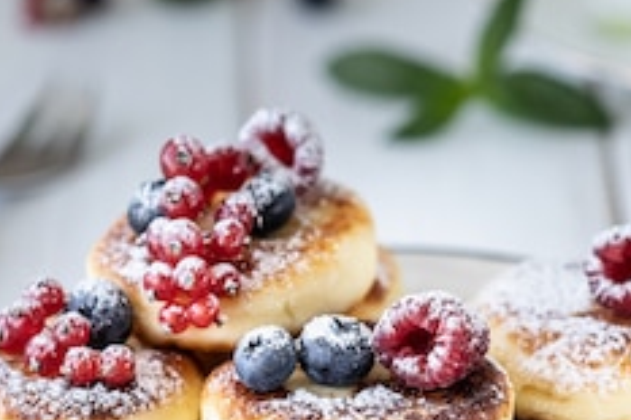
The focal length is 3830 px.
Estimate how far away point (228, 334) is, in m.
0.777
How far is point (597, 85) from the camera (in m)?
1.001
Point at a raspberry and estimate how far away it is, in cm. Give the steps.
Position in the image: (431, 340)
Edge pixels: (375, 337), (488, 342)
Apparent span = √((488 − 375)² + (342 − 337)²) = 113 px
True span ≈ 2.2 cm
Distance = focal length × true span ÷ apparent span = 3830 × 2.2 ÷ 113 = 74.6 cm
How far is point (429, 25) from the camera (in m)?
1.047
